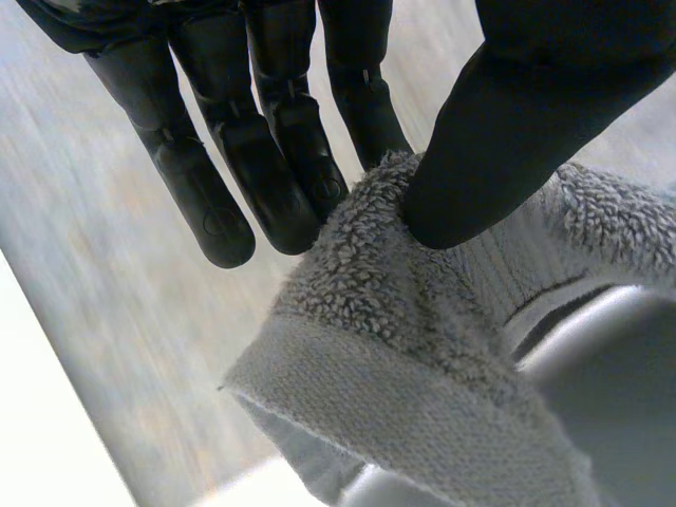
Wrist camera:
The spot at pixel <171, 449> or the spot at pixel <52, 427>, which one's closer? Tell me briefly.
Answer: The spot at pixel <52, 427>.
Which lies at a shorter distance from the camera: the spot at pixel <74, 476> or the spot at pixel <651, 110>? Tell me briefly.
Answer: It's the spot at pixel <74, 476>.
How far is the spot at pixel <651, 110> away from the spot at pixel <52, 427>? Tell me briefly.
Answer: They're about 92.0 cm apart.
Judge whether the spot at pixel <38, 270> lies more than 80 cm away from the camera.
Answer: Nope
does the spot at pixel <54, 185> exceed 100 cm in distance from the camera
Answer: Nope
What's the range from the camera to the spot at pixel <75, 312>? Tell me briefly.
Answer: Around 54.7 cm.
